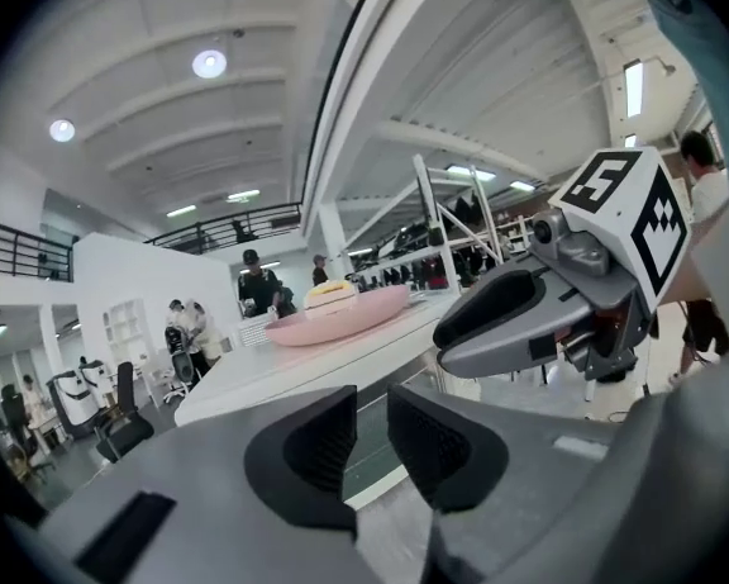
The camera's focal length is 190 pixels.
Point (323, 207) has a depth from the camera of 287.0 centimeters.
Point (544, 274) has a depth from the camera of 10.4 centimeters.
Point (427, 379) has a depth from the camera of 30.2 centimeters.
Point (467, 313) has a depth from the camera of 14.3 centimeters.
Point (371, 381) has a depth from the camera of 20.7 centimeters.
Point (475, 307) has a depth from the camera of 14.3 centimeters.
